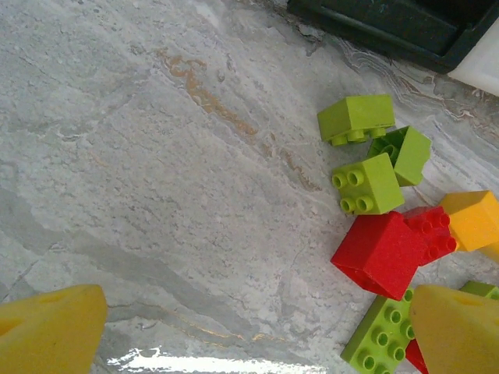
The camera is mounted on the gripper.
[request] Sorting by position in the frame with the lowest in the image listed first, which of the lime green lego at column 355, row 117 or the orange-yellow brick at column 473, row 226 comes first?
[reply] the orange-yellow brick
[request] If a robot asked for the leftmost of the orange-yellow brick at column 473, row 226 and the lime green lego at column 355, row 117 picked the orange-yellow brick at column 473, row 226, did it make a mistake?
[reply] yes
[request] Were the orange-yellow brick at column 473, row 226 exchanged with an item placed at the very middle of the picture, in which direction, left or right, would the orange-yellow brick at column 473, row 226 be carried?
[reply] left
